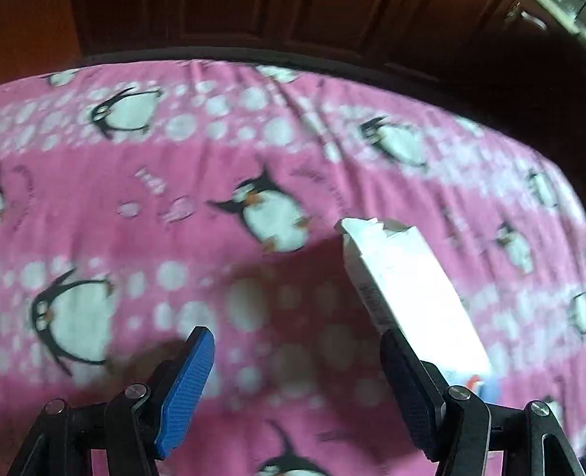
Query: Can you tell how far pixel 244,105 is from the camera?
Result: 18.8cm
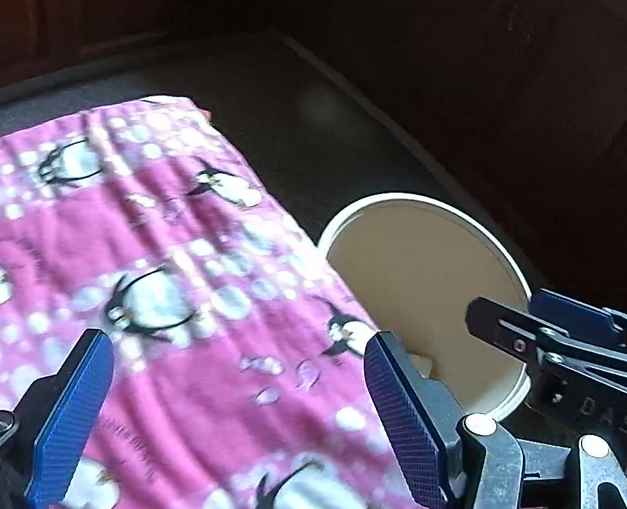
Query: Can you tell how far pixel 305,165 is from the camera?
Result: 116.2cm
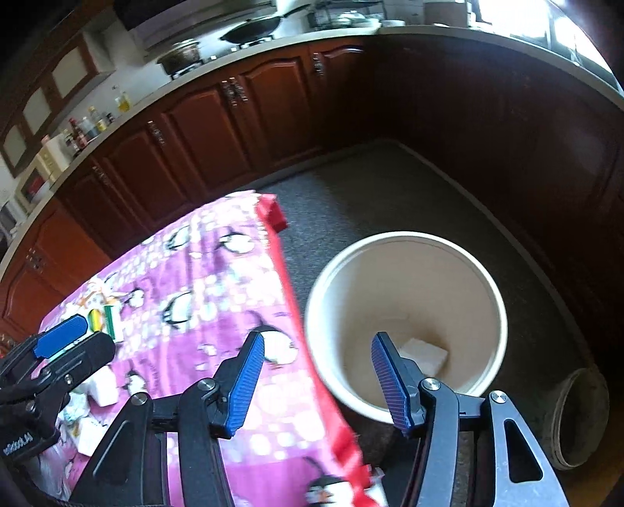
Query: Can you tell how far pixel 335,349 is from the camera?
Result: 42.8cm
